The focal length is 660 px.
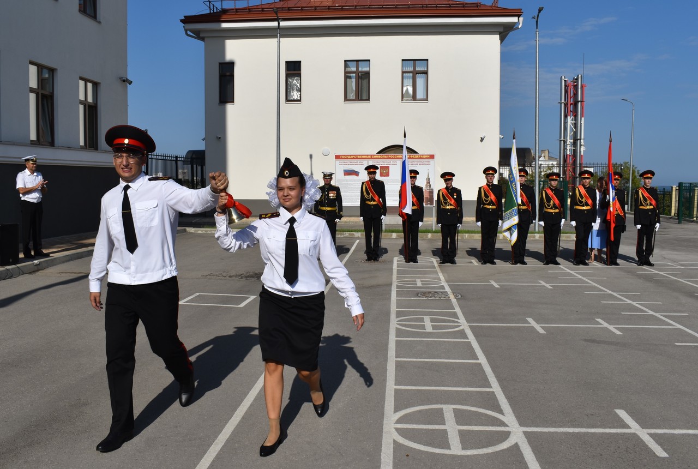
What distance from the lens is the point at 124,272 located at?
4.75 metres

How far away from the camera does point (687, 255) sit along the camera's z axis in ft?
57.3

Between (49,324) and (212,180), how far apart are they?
5.11 meters

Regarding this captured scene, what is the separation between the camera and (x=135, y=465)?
419 cm

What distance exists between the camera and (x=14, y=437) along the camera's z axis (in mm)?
4625

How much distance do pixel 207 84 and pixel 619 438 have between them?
27.8 m

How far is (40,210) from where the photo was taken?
45.0 ft

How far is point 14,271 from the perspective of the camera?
1205 centimetres

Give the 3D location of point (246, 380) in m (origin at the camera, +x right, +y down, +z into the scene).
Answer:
(-0.94, 1.34, 6.00)

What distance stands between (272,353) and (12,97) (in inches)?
578

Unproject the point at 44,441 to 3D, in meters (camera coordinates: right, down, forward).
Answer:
(-2.12, 1.44, 4.57)

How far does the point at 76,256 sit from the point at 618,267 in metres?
12.1

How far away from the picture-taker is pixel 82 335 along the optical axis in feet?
25.3

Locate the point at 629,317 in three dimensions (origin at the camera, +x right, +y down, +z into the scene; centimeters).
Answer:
(390, 115, 912)

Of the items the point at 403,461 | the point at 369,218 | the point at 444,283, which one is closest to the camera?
the point at 403,461

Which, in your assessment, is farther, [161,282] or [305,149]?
[305,149]

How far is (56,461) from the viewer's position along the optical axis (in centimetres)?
425

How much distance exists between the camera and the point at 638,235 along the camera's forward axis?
49.6ft

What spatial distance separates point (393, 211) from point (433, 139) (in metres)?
3.59

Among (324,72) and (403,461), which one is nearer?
(403,461)

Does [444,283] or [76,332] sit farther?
[444,283]

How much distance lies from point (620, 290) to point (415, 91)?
19090 millimetres

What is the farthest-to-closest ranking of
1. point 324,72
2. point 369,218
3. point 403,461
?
point 324,72
point 369,218
point 403,461
